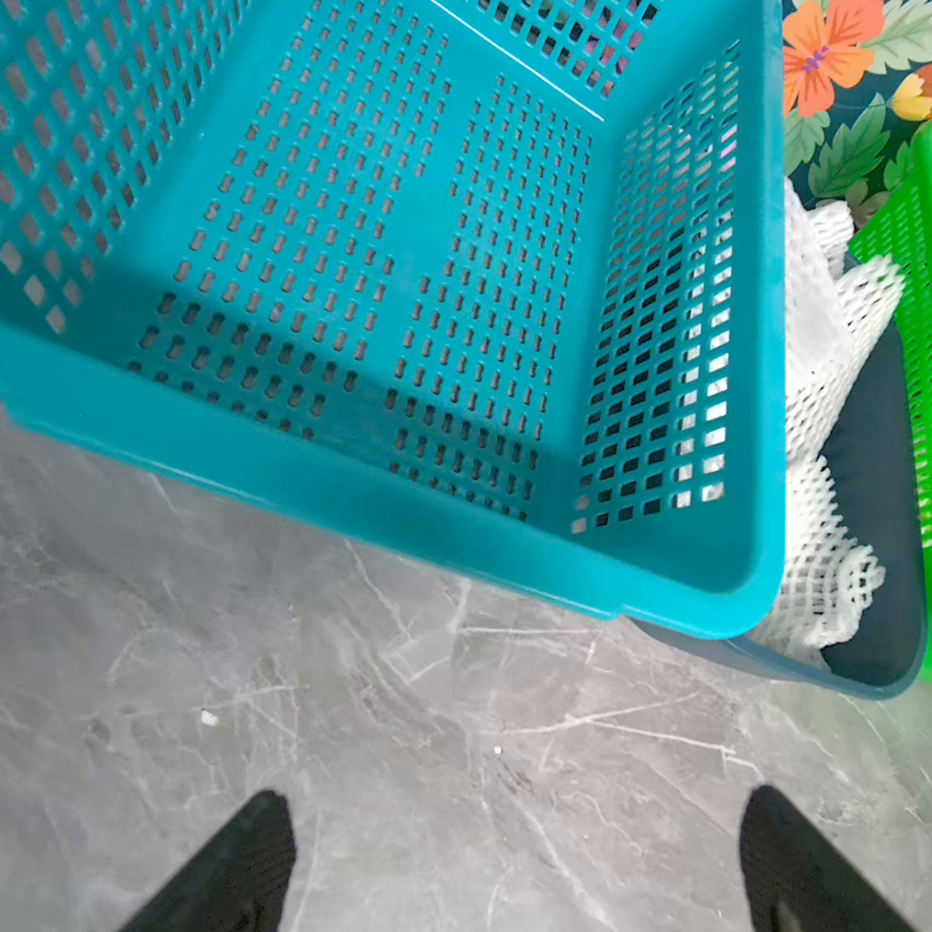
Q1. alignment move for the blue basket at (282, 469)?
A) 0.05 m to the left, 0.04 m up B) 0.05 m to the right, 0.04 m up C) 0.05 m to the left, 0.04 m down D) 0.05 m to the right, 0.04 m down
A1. A

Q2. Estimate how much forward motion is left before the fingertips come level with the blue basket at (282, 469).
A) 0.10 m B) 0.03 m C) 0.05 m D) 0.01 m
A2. C

